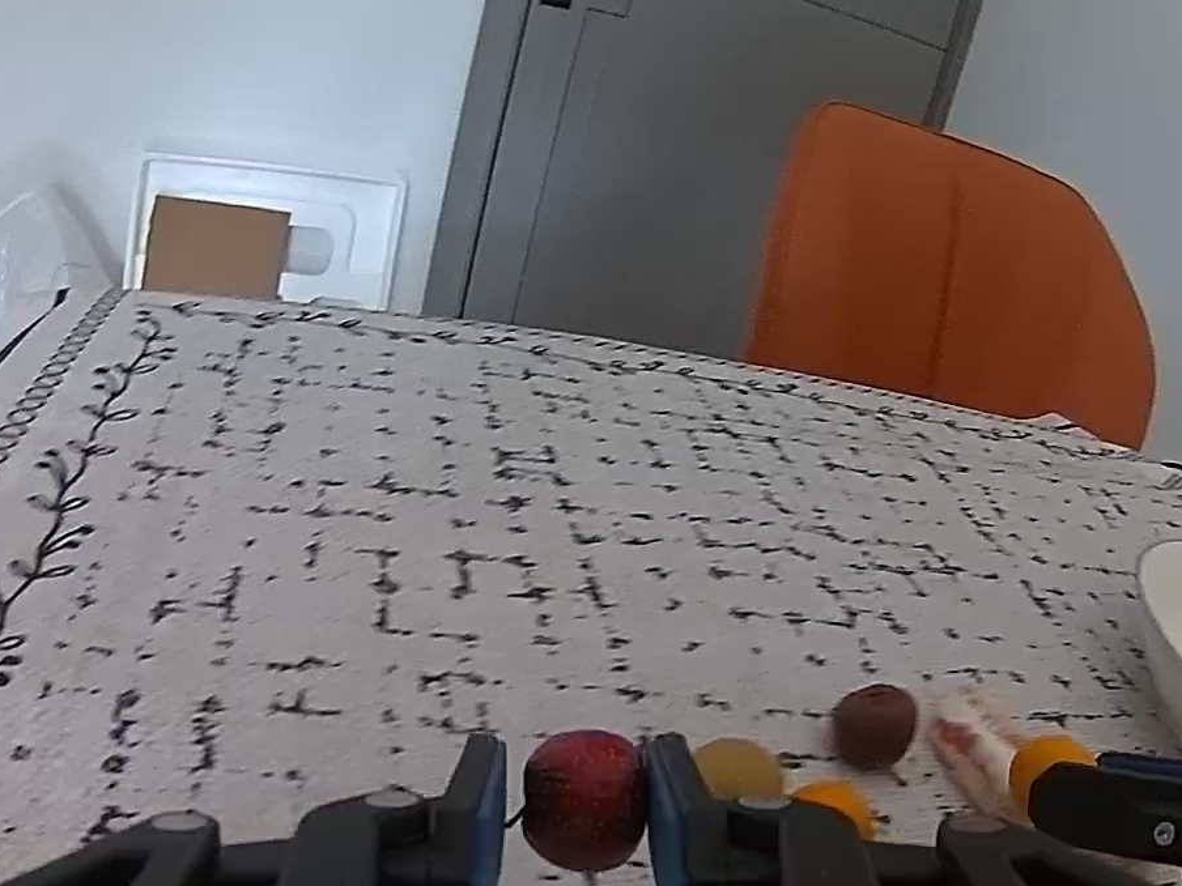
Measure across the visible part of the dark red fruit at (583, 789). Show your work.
Real size ≈ 2.1 cm
Edges: (583, 731), (583, 873)
Apparent size = 873 − 731 = 142 px
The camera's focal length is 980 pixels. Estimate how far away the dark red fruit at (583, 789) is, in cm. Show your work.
Distance from the camera = focal length × real size / apparent size = 980 × 2.1 / 142 = 14.5 cm
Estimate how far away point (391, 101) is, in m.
1.503
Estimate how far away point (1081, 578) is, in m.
0.405
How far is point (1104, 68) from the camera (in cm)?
124.2
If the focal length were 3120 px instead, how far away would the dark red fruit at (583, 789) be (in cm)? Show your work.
Distance from the camera = focal length × real size / apparent size = 3120 × 2.1 / 142 = 46.1 cm
